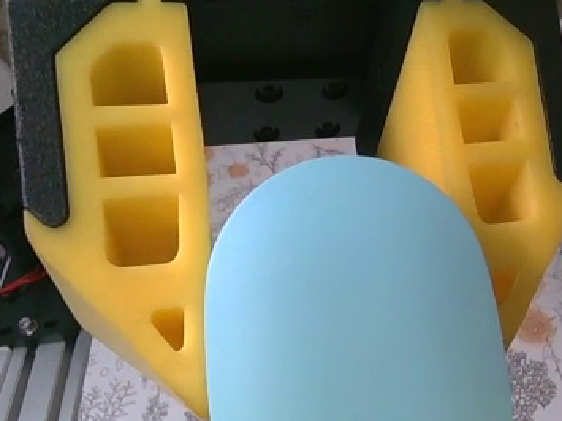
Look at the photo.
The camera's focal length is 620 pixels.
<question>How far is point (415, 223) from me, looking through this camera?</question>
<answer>0.082 m, roughly.</answer>
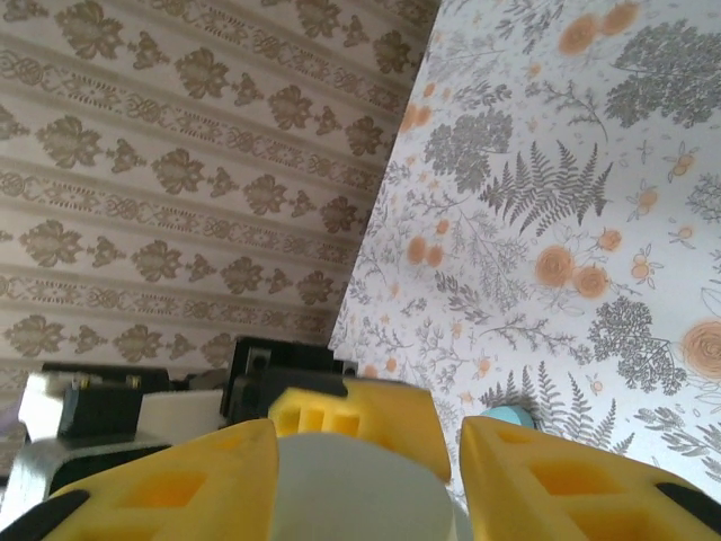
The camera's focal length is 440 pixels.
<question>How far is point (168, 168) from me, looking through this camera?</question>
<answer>0.636 m, roughly.</answer>
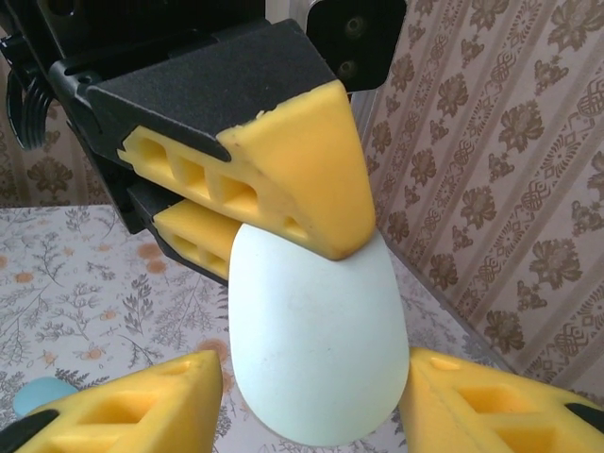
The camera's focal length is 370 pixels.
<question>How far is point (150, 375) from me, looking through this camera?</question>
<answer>0.077 m, roughly.</answer>
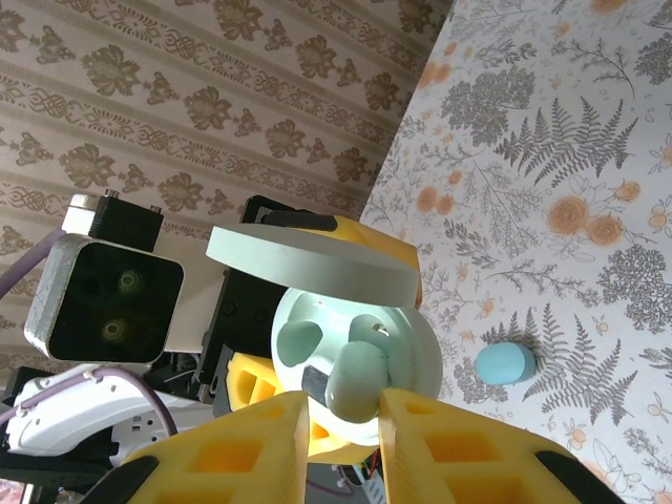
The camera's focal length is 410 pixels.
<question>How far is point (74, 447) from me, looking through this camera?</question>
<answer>0.400 m, roughly.</answer>
